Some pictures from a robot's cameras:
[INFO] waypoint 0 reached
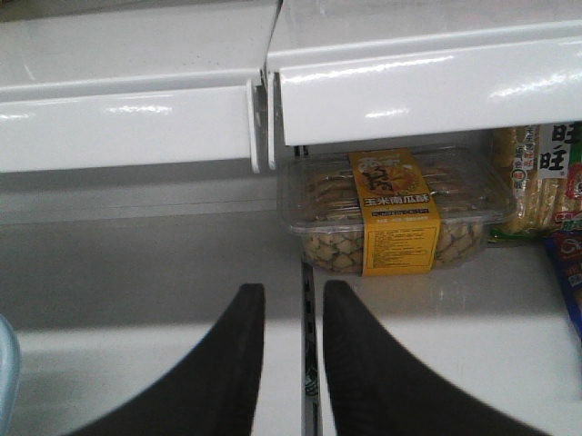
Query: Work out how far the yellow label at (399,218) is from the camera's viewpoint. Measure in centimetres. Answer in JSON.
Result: {"result_cm": 43.5}
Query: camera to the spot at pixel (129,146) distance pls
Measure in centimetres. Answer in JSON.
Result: {"result_cm": 18.5}
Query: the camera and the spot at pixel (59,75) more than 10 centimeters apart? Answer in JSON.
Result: {"result": true}
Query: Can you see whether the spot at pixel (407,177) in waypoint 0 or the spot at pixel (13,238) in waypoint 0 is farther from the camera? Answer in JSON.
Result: {"result": "spot at pixel (13,238) in waypoint 0"}
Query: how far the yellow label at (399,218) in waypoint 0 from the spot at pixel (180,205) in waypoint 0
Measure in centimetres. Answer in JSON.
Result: {"result_cm": 32.1}
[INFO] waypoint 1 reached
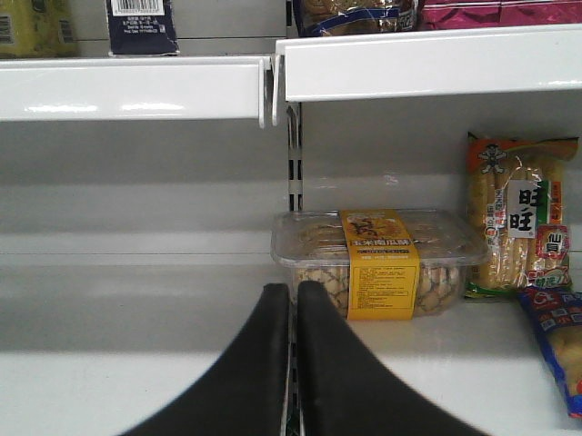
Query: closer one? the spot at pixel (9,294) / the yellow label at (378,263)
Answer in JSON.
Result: {"result": "yellow label at (378,263)"}
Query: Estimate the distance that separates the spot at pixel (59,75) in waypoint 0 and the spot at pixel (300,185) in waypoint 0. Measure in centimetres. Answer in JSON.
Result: {"result_cm": 33.9}
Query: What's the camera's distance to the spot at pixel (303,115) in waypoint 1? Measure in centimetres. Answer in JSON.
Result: {"result_cm": 59.0}
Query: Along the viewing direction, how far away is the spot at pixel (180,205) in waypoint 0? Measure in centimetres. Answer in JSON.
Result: {"result_cm": 62.5}
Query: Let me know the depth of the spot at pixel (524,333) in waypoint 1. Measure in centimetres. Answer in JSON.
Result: {"result_cm": 49.3}
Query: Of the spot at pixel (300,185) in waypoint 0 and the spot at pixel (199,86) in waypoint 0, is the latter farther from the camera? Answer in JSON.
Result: {"result": false}
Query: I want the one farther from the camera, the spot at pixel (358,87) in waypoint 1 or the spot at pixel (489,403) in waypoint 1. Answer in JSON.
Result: {"result": "spot at pixel (489,403) in waypoint 1"}
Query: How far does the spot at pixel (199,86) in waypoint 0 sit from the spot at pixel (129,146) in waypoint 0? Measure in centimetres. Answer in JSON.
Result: {"result_cm": 3.8}
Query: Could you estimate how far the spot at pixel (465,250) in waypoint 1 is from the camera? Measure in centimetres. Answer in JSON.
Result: {"result_cm": 49.3}
